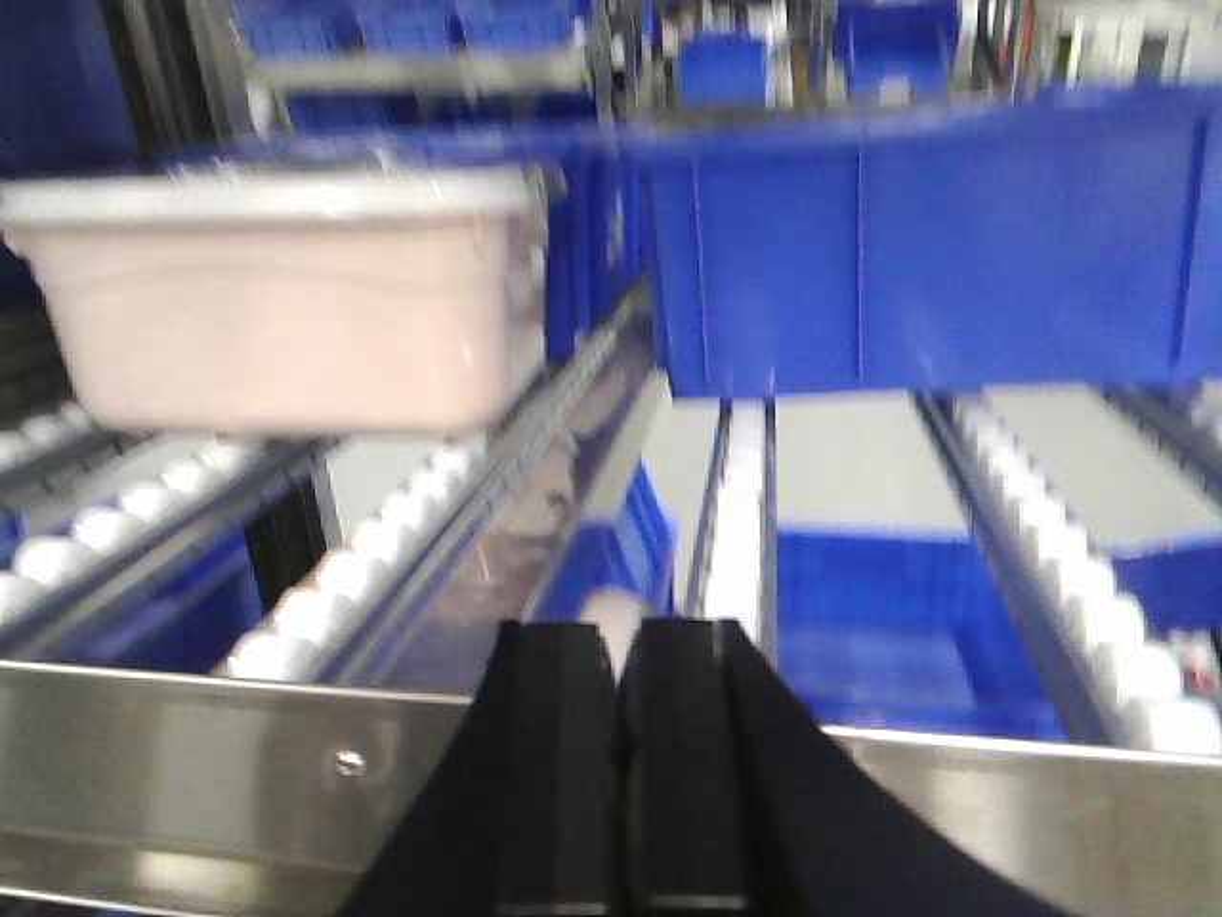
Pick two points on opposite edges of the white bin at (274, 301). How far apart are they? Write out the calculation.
True size ≈ 15.4 cm
Edges: (272, 175), (277, 433)
Size in the image = √((277 − 272)² + (433 − 175)²) = 258 px
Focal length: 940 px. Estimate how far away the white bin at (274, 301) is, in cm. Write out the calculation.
Distance from the camera = focal length × true size / size in the image = 940 × 15.4 / 258 = 56.1 cm
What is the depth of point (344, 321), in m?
0.532
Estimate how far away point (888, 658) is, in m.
1.145
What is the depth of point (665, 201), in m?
0.580
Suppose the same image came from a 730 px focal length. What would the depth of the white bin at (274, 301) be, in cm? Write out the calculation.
Distance from the camera = focal length × true size / size in the image = 730 × 15.4 / 258 = 43.6 cm
